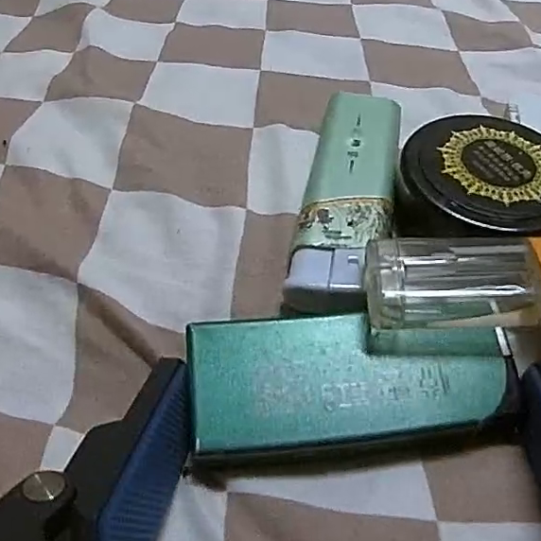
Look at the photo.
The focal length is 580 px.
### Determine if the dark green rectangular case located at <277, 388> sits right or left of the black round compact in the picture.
left

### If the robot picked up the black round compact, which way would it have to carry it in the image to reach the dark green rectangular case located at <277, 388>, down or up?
down

